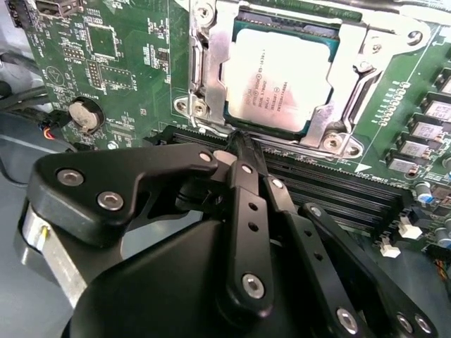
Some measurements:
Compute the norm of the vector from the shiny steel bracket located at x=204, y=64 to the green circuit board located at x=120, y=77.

5.7 cm.

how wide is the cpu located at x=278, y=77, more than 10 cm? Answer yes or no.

No.

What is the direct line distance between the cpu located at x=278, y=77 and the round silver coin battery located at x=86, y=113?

12.3 cm.

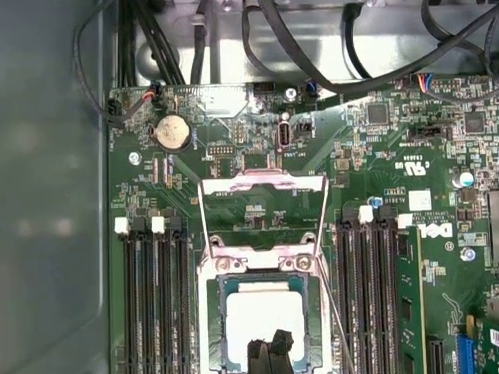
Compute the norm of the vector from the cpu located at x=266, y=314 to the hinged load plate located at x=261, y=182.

7.6 cm.

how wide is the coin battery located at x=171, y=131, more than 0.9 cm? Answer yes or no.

Yes.

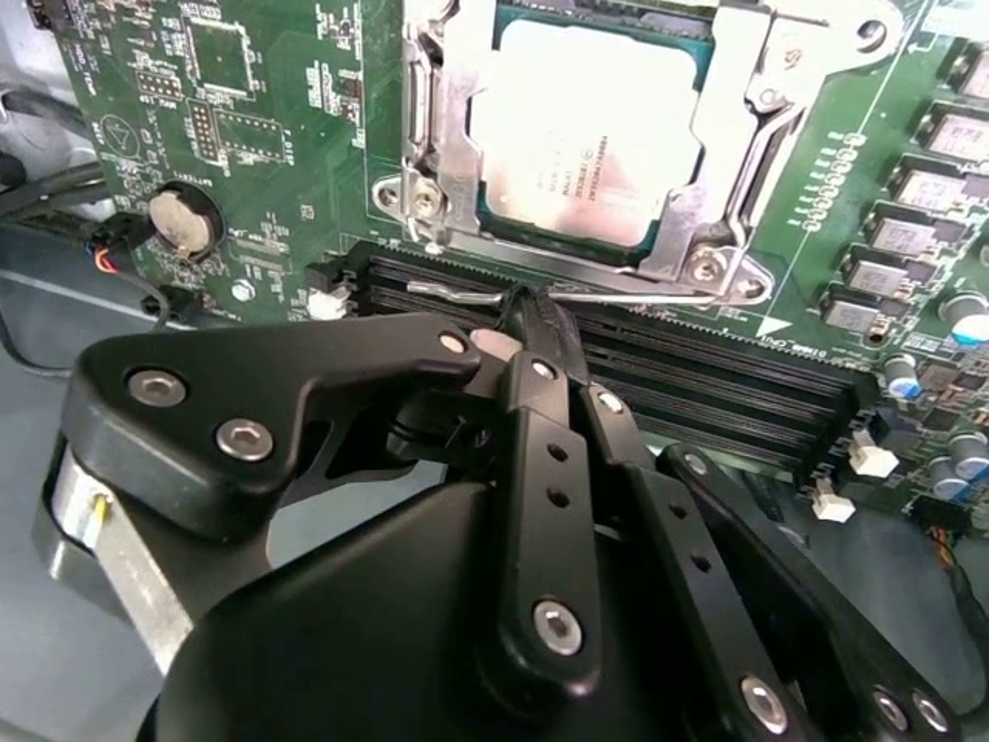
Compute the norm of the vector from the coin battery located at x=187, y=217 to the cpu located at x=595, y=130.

12.4 cm.

